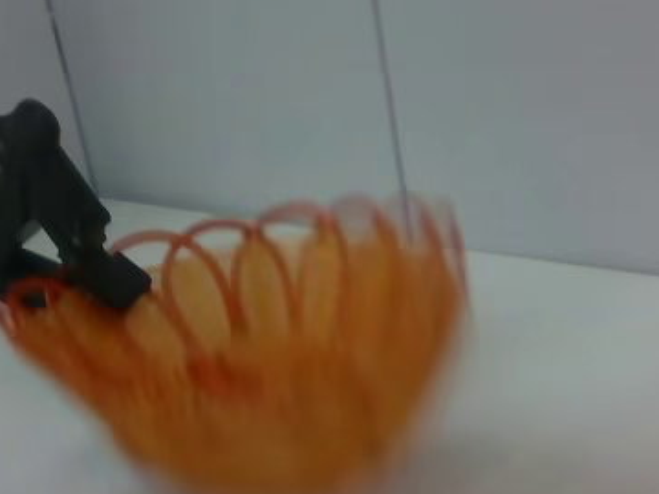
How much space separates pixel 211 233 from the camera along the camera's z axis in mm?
779

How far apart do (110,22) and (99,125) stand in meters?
0.102

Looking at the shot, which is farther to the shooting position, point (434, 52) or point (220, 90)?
point (220, 90)

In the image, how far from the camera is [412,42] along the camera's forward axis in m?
0.634

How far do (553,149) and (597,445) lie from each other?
21.4 cm

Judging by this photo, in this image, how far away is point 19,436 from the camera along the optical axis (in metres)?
0.495

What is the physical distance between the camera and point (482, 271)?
0.606 meters

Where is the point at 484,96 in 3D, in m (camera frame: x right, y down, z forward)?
(0.082, -0.081, 0.605)

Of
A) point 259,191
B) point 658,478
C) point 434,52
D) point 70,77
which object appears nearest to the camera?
point 658,478

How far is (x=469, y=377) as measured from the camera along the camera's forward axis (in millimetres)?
476

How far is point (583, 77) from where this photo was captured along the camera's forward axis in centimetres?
55.3

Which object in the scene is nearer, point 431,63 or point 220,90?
point 431,63

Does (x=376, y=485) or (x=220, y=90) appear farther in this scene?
(x=220, y=90)

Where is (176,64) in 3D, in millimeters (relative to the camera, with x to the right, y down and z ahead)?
(-115, -137, 834)

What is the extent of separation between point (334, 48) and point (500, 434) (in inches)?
13.08

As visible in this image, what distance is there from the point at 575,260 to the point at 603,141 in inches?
2.71

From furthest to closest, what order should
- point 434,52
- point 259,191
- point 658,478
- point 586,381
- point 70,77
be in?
point 70,77 > point 259,191 > point 434,52 > point 586,381 > point 658,478

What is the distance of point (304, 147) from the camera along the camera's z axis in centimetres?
74.0

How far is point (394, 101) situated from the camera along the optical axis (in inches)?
26.00

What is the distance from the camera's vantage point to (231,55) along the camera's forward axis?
30.52 inches

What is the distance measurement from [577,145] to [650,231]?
5.6 cm

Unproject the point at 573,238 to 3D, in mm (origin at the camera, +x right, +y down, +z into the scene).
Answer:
(126, -4, 587)
